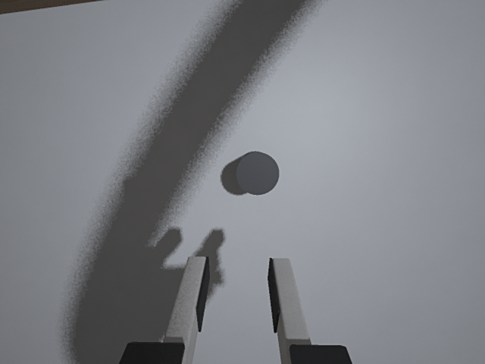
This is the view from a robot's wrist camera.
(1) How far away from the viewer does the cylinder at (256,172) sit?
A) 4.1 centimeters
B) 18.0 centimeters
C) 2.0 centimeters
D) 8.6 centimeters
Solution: B
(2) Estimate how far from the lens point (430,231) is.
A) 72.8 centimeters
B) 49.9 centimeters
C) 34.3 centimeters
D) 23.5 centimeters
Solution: D
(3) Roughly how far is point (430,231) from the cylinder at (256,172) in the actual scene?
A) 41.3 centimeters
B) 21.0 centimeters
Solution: B
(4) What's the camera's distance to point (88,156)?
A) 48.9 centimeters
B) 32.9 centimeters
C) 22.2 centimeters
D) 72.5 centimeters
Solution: C
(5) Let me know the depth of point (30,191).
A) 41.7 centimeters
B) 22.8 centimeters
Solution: B
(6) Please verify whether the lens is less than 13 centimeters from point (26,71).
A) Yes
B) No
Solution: B
